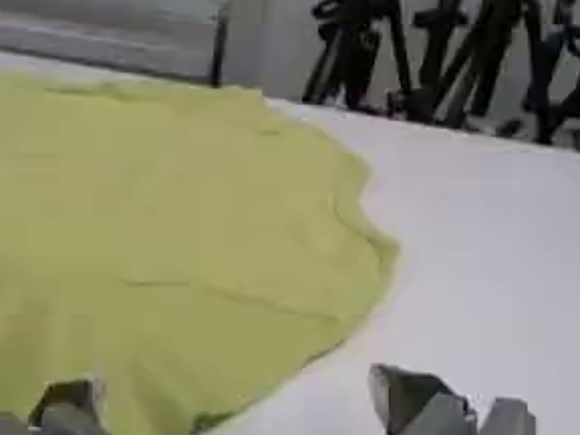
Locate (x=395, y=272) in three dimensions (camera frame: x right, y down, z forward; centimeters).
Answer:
(6.3, 3.4, 40.9)

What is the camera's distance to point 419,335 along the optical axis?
0.350 m

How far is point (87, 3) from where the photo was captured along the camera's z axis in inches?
56.63

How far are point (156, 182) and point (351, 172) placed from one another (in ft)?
0.556

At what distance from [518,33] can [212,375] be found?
4.093 feet

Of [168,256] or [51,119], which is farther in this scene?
[51,119]

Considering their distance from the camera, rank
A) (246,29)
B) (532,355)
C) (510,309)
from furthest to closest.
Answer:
(246,29) > (510,309) > (532,355)

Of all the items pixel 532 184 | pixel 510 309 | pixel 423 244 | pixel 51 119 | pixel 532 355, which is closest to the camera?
pixel 532 355

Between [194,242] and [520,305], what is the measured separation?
0.642ft

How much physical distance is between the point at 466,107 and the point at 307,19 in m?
0.480

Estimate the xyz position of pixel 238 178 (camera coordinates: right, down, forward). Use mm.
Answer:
(-39, -28, 492)

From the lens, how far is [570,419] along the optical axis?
1.008ft

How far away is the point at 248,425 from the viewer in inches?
10.28

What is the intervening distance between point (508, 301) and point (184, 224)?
0.199 metres

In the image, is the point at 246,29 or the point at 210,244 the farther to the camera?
the point at 246,29

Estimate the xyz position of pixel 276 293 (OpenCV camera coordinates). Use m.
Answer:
(-0.008, 0.040, 0.355)

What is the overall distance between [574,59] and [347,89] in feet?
1.953

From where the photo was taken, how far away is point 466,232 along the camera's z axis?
48.9cm

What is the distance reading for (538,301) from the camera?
41.2 centimetres

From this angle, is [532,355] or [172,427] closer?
[172,427]

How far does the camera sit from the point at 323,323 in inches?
13.24

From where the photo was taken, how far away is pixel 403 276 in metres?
0.409

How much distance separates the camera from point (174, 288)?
0.338 meters
